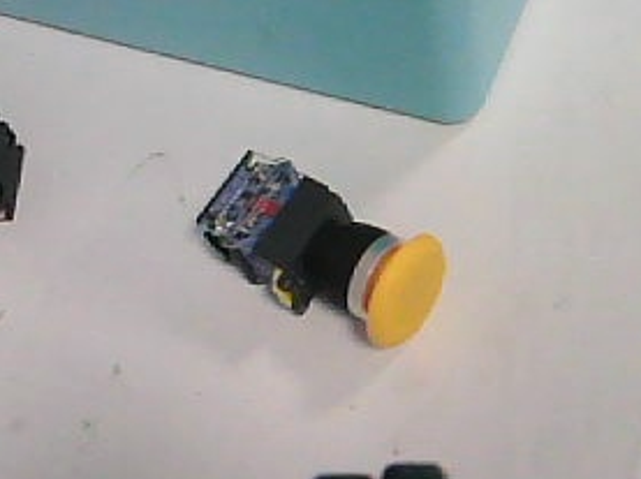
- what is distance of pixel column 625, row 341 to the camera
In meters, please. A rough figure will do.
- 0.35 meters.
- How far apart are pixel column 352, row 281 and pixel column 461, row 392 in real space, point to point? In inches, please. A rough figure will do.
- 2 inches.
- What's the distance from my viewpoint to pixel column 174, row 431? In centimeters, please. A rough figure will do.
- 37 centimeters.
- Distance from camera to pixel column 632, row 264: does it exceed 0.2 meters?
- Yes.
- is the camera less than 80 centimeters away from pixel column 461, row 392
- Yes.
